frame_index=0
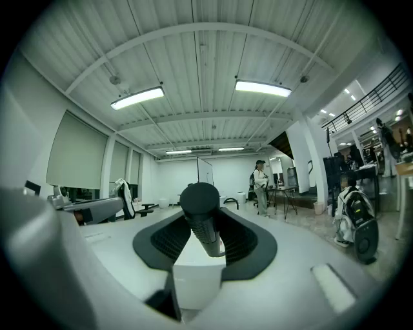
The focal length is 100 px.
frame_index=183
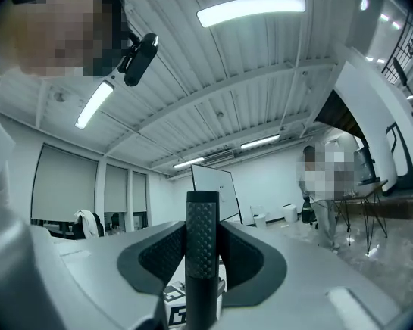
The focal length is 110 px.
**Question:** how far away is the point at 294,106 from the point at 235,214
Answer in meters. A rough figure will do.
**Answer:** 3.1 m

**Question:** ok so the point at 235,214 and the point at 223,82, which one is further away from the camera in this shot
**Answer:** the point at 235,214

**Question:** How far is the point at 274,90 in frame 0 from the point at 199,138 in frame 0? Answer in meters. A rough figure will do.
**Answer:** 3.1 m

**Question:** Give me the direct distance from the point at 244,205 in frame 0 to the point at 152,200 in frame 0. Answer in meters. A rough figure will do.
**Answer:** 4.5 m

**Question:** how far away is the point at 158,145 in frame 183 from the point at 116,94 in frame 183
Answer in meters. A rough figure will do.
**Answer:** 1.7 m

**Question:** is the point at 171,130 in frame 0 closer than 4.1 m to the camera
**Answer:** yes

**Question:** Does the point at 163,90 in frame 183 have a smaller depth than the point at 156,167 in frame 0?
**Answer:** yes

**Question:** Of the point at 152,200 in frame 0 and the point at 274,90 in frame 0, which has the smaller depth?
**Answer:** the point at 274,90 in frame 0

